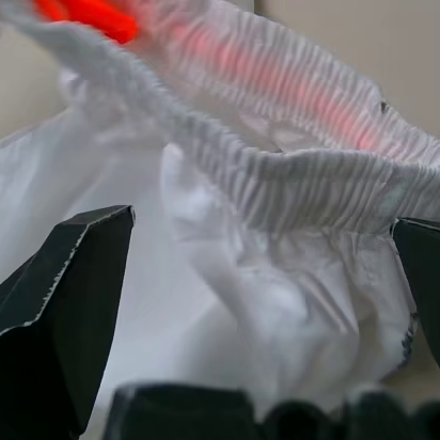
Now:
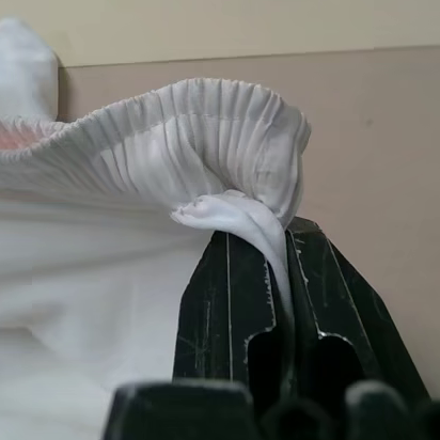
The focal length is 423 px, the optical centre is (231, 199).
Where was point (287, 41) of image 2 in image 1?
out of view
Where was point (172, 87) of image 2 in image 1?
moved
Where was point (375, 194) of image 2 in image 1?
out of view
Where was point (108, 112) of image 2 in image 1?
moved
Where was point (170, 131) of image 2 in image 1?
moved
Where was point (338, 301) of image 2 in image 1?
on the gripper
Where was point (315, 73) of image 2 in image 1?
out of view
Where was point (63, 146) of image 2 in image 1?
moved
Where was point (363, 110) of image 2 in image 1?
out of view
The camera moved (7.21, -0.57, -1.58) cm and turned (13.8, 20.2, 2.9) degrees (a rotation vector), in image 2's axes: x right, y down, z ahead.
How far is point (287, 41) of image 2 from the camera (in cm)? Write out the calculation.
In image 1: out of view, so can't triangulate
Estimated depth ~ 32.8 cm
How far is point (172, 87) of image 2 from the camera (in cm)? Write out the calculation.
In image 1: it moved, so can't triangulate
Estimated depth ~ 8.2 cm
